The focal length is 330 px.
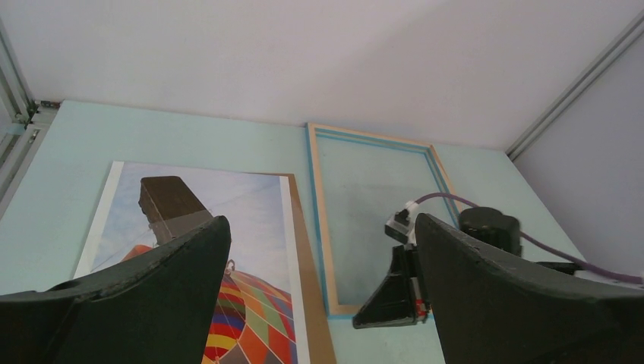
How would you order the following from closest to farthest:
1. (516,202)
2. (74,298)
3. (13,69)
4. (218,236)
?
1. (74,298)
2. (218,236)
3. (13,69)
4. (516,202)

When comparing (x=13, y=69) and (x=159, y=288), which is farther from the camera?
(x=13, y=69)

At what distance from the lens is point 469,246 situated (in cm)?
10.0

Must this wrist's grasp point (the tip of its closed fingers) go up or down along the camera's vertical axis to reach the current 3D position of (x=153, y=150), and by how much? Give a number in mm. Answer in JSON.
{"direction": "up", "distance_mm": 78}

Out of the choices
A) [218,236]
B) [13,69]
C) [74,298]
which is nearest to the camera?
[74,298]

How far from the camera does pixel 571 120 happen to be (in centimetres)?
84.7

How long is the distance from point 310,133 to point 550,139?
67.9 cm

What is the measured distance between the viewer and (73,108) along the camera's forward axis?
592mm

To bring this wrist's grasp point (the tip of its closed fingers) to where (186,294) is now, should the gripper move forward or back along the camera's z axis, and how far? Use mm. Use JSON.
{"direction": "back", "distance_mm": 43}

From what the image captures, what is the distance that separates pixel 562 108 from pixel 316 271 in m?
0.803

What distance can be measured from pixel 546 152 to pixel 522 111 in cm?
14.8

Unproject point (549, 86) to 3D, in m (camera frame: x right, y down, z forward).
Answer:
(0.567, -0.246, 0.812)

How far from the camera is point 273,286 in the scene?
48.6cm

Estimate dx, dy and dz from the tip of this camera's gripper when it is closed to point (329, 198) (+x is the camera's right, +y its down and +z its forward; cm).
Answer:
(1.3, 1.1, 49.0)

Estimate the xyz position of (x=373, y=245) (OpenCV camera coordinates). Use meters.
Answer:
(0.090, 0.113, 0.596)

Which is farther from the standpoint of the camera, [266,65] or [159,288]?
[266,65]

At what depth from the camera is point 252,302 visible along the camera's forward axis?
461mm

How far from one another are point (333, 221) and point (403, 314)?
0.227 m

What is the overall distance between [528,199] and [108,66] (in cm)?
98.7

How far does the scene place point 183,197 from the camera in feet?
1.758

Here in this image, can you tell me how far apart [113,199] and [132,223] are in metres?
0.053

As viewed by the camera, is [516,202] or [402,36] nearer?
[402,36]

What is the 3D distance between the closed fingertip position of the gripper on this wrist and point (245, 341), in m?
0.350

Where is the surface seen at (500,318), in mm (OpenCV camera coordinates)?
(42, 32, 76)

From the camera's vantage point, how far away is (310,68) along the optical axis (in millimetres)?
651

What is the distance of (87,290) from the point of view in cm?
6.5

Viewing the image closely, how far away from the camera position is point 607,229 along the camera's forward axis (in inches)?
30.04
